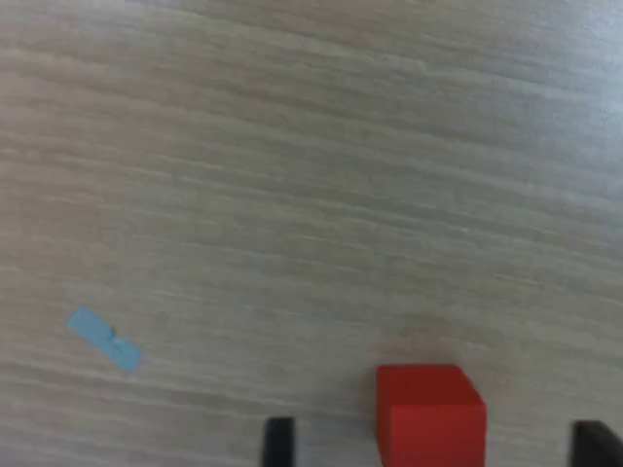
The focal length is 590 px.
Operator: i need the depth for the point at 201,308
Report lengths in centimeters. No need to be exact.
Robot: 17
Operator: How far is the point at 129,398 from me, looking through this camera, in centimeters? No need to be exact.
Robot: 18
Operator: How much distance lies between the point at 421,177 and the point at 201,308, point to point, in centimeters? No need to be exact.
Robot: 7
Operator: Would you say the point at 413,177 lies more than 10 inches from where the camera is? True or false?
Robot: false
